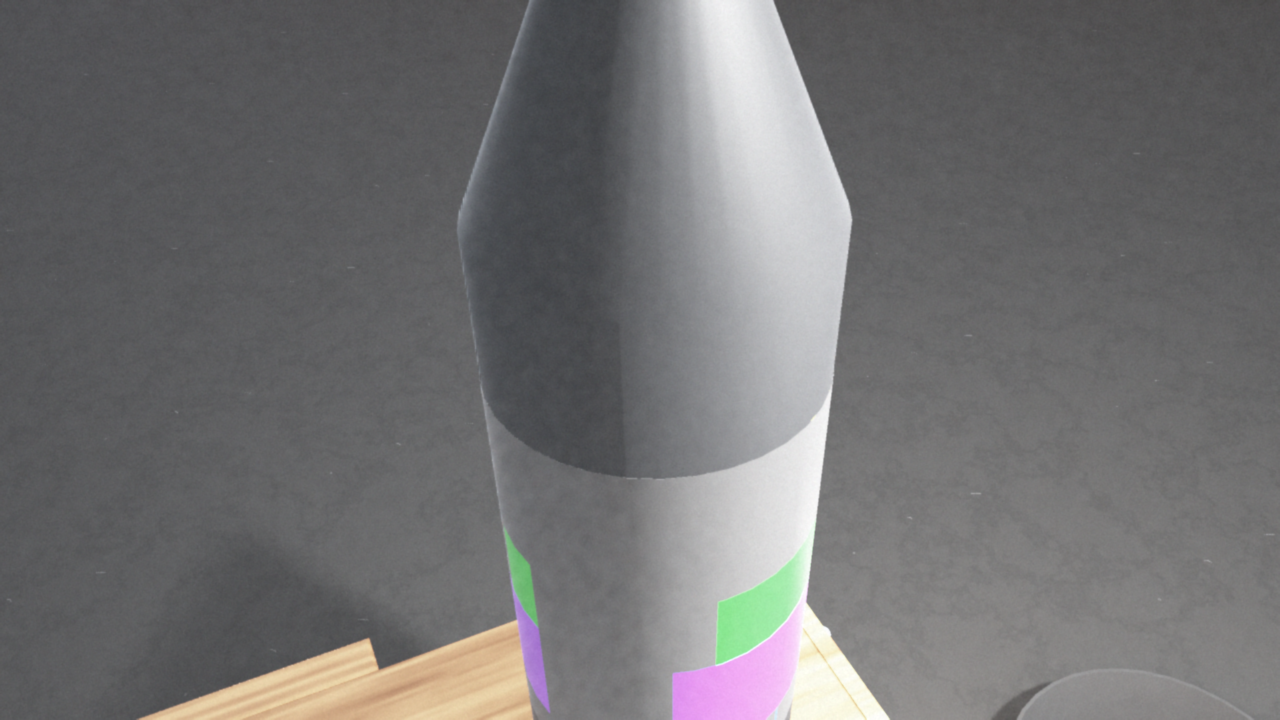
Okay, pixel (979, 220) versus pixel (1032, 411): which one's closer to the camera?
pixel (1032, 411)
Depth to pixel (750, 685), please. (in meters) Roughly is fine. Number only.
0.24
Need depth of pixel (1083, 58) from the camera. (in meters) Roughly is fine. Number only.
2.04
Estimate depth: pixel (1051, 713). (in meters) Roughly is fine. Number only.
0.85
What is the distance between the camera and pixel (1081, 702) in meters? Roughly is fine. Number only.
0.86
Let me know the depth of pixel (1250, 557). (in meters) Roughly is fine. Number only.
1.02
